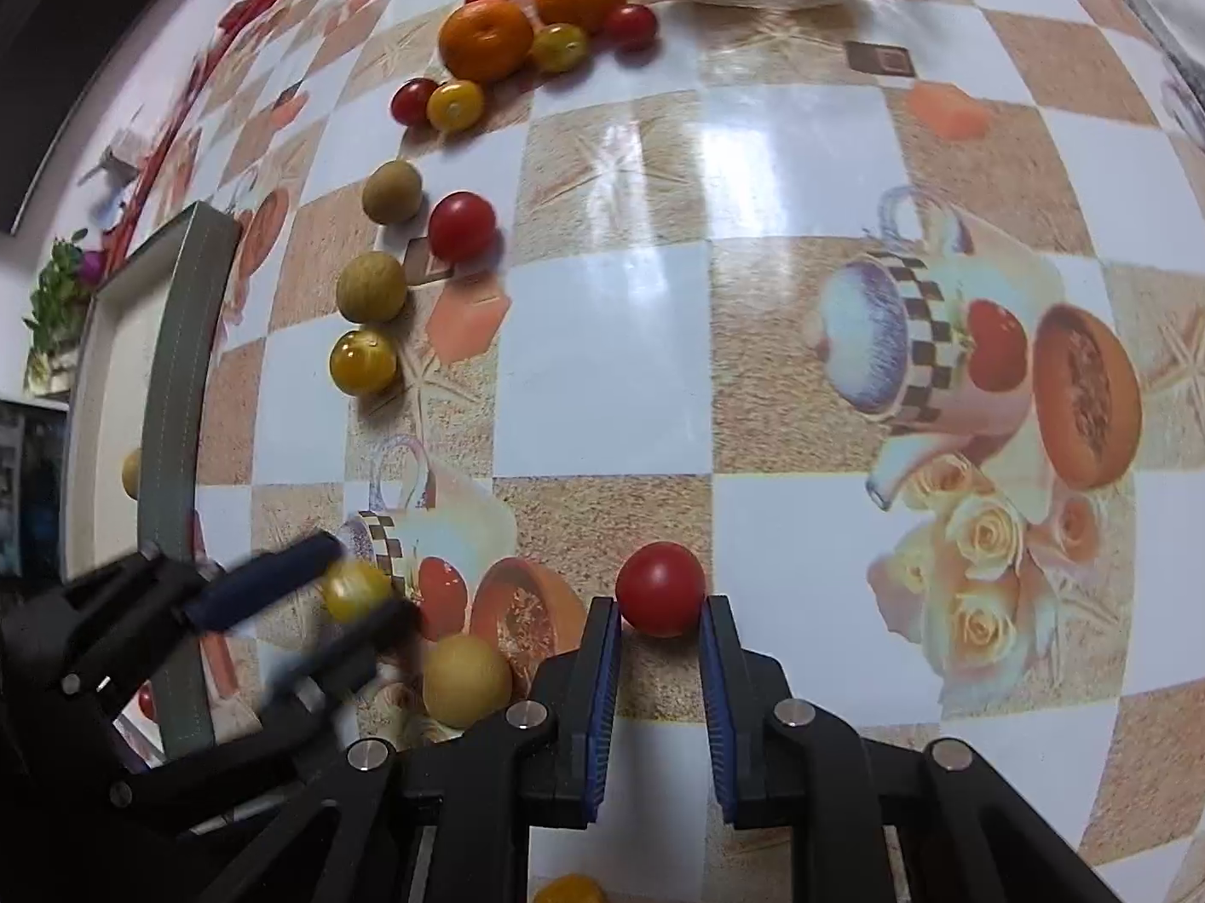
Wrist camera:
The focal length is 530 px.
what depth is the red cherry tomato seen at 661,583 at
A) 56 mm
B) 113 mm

B

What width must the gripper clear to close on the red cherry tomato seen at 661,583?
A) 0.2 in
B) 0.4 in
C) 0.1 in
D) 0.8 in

D

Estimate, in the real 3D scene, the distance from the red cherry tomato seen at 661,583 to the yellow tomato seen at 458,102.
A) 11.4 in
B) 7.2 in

B

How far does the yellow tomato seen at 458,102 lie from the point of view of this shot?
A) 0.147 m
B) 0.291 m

A

